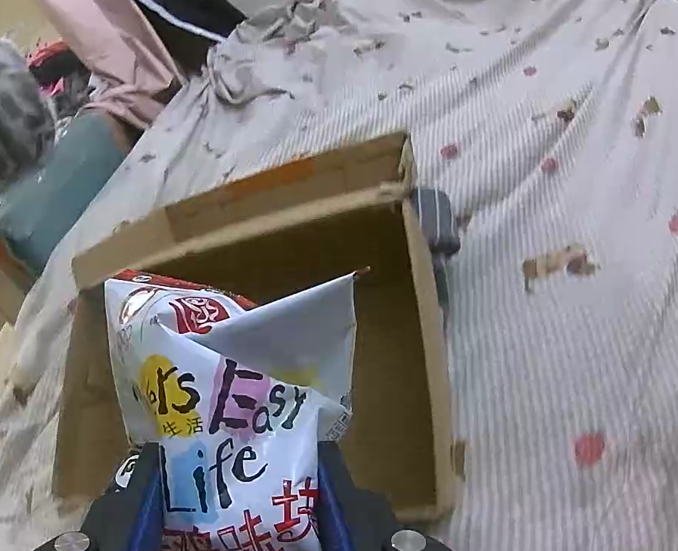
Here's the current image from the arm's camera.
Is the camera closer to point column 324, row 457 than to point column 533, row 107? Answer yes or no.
yes
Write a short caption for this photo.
White packet held over an open cardboard box
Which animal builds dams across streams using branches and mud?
The beaver
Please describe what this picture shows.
A gripper holds a white packet with colourful lettering over an open cardboard box, which sits on a pale striped cloth patterned with small brown and red figures.
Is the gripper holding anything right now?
Yes, it is holding a white printed packet.
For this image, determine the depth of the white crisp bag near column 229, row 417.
around 0.104 metres
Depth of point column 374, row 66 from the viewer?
around 0.867 metres
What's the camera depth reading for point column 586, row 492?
around 0.242 metres
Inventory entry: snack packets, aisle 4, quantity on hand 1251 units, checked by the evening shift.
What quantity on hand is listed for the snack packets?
1251 units
